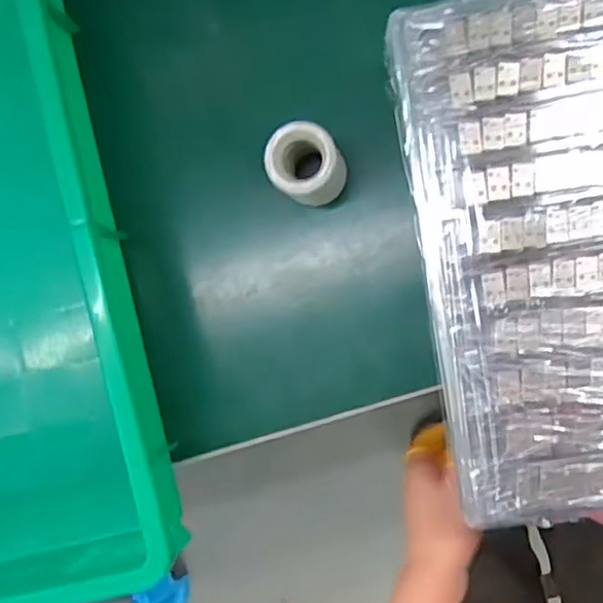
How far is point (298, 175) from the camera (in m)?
0.42
